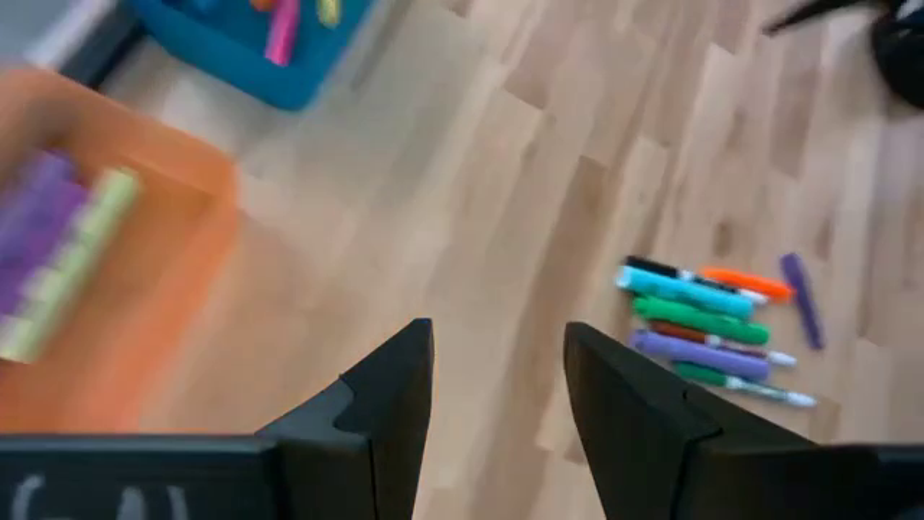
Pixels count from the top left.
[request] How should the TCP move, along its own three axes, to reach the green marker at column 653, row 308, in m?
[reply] Right 0.135 m / down 0.099 m / forward 0.231 m
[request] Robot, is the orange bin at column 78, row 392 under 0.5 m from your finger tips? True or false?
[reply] True
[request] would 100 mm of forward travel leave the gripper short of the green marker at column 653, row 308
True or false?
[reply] True
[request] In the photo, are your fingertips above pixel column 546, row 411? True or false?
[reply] True
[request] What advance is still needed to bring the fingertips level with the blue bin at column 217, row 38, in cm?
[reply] 19.9 cm
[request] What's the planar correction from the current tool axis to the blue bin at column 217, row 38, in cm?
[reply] Left 15.4 cm / up 8.7 cm
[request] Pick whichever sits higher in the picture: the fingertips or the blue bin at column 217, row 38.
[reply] The blue bin at column 217, row 38
